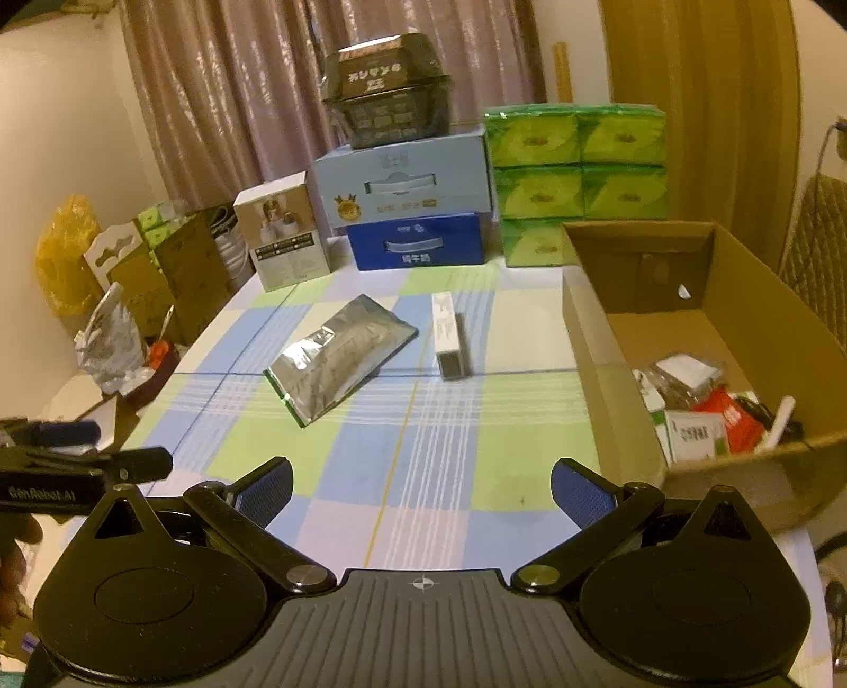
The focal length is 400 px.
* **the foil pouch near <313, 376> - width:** 78 millimeters
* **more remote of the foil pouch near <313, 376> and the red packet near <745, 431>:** the foil pouch
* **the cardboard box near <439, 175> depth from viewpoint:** 531 millimeters
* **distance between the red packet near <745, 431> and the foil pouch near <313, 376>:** 424 millimeters
